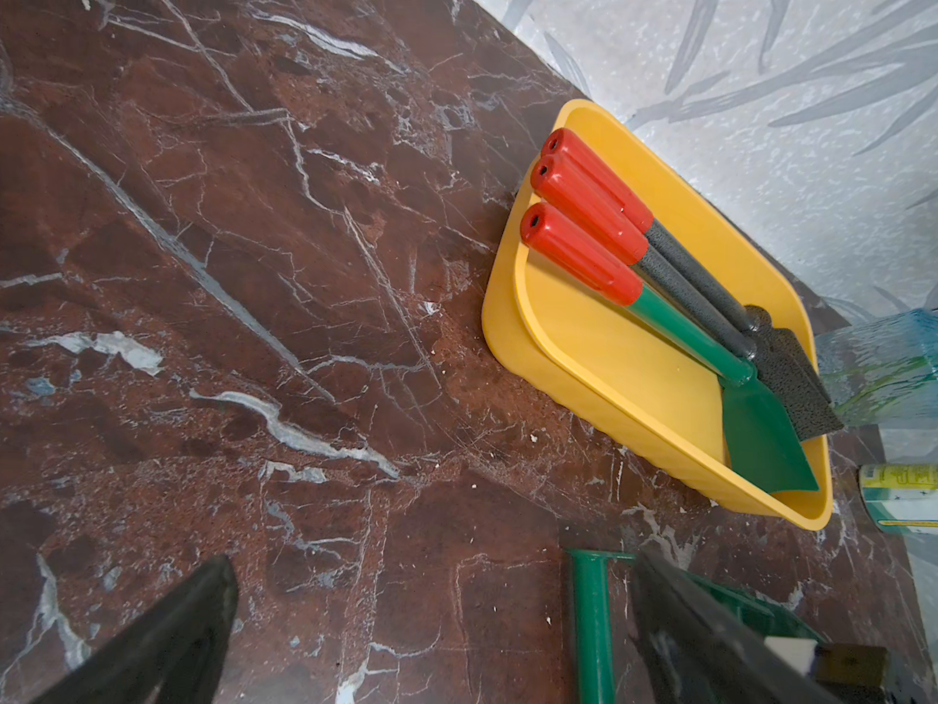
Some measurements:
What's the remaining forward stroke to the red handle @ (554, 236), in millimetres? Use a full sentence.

The forward offset of the red handle @ (554, 236) from the gripper's fingertips along the tool axis is 178 millimetres.

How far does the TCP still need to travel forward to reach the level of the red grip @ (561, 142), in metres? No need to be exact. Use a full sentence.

Measured along the approach axis, the fingertips are short of the red grip @ (561, 142) by 0.23 metres.

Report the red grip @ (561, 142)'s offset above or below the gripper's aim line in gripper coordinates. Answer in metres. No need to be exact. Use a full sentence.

The up/down move of the end effector in its own frame that lines it up with the red grip @ (561, 142) is 0.08 metres up.

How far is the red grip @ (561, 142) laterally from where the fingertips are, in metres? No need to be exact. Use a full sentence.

Centering the tool tip on the red grip @ (561, 142) calls for a sideways translation of 0.09 metres to the right.

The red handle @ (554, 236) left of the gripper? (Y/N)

N

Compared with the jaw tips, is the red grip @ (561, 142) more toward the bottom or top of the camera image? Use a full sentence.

The red grip @ (561, 142) is closer to the top edge than the jaw tips.

